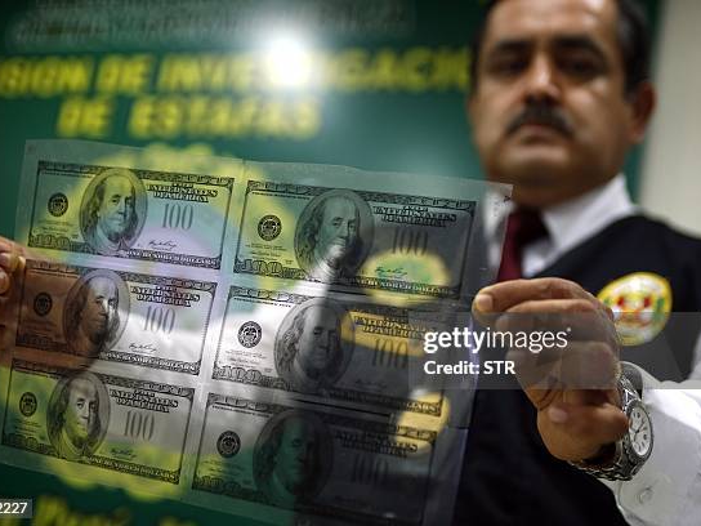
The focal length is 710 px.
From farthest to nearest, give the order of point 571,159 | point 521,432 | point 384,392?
point 571,159
point 521,432
point 384,392

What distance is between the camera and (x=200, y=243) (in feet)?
1.60

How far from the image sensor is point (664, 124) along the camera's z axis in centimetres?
117

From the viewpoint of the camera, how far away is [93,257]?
510 mm

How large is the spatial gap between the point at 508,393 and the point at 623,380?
0.08 m

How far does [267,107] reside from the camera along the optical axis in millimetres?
1223

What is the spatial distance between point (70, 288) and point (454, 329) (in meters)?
0.28

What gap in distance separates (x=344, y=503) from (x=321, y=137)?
0.81 m

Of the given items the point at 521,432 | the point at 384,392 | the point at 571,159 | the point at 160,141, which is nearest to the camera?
the point at 384,392

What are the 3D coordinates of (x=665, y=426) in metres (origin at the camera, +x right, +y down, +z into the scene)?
(0.22, 0.11, 0.49)

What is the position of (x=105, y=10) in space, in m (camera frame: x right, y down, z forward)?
(-0.40, -0.41, 1.15)

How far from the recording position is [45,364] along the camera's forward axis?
52cm

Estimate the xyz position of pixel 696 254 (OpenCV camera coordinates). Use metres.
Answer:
(0.40, -0.01, 0.83)

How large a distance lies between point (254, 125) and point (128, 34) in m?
0.27

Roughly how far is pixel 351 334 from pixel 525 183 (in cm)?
52

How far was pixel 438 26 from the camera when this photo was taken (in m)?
1.24

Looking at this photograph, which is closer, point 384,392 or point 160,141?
point 384,392

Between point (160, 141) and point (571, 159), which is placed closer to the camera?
point (571, 159)

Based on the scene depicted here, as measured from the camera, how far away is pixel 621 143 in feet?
3.21

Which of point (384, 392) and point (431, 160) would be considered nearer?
point (384, 392)

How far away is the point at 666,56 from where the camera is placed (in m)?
1.17

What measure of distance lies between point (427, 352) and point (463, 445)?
0.22 ft

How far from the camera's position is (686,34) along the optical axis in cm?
117
